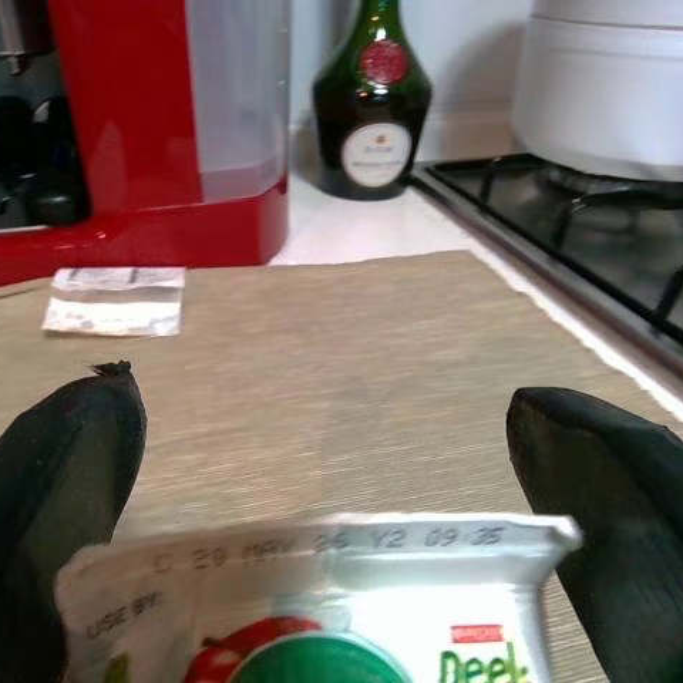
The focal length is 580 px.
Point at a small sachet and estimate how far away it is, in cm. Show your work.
Position in the image: (113, 302)
Opposite edges: (49, 302), (182, 302)
Span in pixels = 182 - 49 = 133 px
Real span ~ 7.4 cm
Distance = focal length * real span / span in pixels = 580 * 7.4 / 133 = 32.3 cm
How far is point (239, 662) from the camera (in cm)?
6.3
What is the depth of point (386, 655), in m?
0.064
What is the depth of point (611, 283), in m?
0.345
